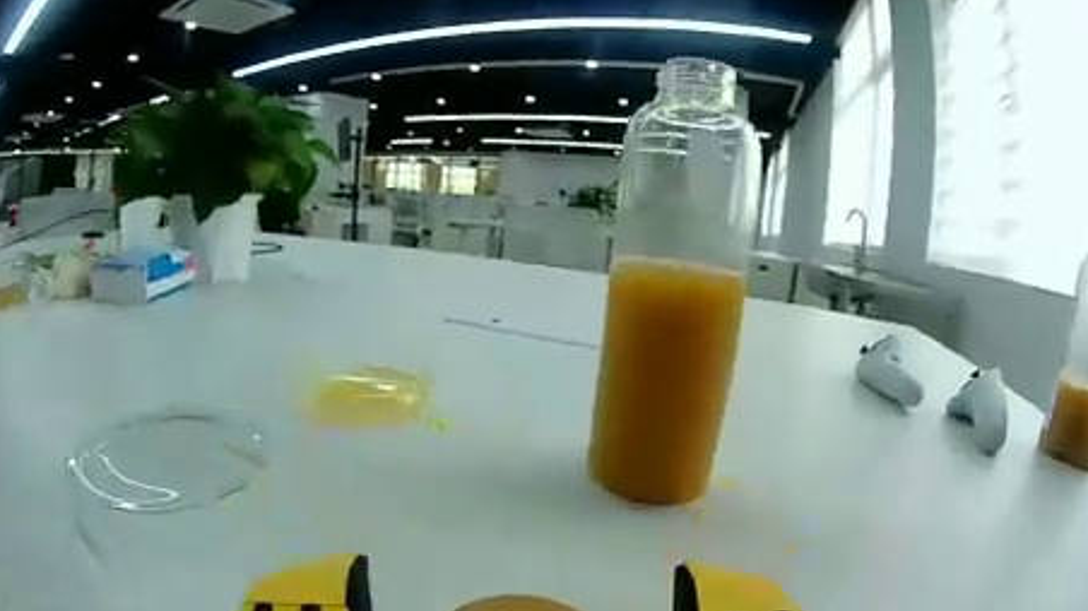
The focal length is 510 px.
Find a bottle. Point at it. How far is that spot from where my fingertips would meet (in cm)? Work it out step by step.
Where the fingertips would meet: pixel (579, 527), depth: about 12.8 cm
Bottle: pixel (687, 217), depth: about 20.6 cm
Ahead = object depth - fingertip depth = 20.6 - 12.8 = 7.8 cm
Right of the fingertips: about 5.2 cm
Down from the fingertips: about -9.8 cm
Distance = sqrt(ahead^2 + right^2 + down^2) = sqrt(7.8^2 + 5.2^2 + (-9.8)^2) = 13.6 cm
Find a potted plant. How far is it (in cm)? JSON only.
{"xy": [227, 145], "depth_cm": 57.8}
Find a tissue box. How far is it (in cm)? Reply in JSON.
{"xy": [136, 277], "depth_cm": 46.7}
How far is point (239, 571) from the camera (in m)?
0.149
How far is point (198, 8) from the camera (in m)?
2.849
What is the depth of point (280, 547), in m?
0.169
